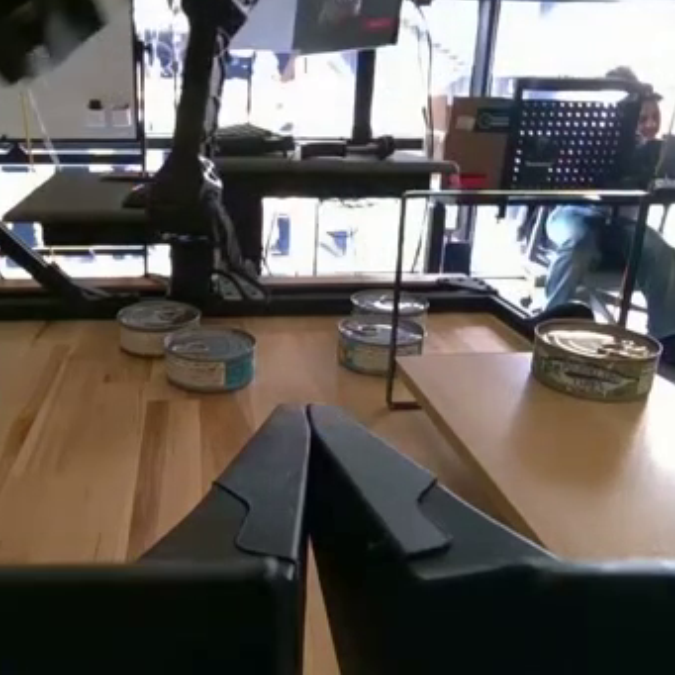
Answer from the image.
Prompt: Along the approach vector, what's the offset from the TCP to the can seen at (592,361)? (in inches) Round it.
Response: 13 inches in the pointing direction.

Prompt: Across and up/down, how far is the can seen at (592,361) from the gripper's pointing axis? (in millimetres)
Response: Shift 232 millimetres right and 132 millimetres down.

